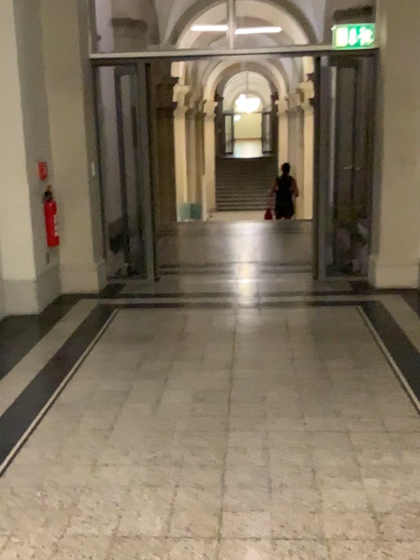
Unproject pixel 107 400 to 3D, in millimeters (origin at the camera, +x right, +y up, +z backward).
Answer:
(-578, -679, -4219)

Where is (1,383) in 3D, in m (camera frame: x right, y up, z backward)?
(-1.26, -0.63, -4.55)

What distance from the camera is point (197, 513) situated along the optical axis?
2996mm

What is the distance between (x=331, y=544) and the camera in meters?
2.75

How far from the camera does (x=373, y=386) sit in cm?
433

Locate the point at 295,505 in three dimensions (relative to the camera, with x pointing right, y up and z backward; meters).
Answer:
(0.35, -0.91, -3.03)

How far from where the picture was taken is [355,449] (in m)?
3.53

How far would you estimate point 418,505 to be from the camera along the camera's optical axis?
3.00 metres

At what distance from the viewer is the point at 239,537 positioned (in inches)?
111

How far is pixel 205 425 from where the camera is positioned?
3.86m

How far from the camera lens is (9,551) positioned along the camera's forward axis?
274 cm

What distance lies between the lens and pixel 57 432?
380 centimetres
